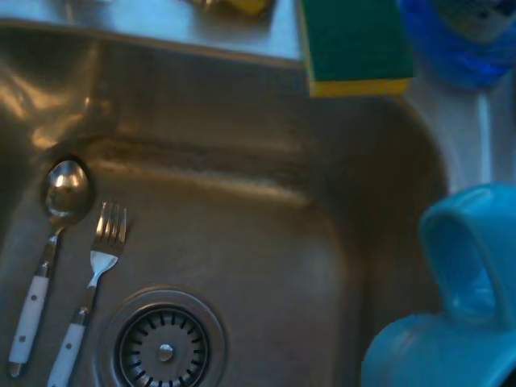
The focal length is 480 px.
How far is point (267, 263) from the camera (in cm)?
41.5
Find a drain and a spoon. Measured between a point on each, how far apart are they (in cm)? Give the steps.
Drain: at (164, 346), depth ≈ 38.9 cm
Spoon: at (63, 210), depth ≈ 40.9 cm
Gap across the image ≈ 14.0 cm
Depth gap = 40.9 − 38.9 = 2.0 cm
Total distance = √(gap across the image² + depth gap²) = √(14.0² + 2.0²) = 14.1 cm
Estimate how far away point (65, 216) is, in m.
0.410
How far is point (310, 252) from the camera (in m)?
0.419
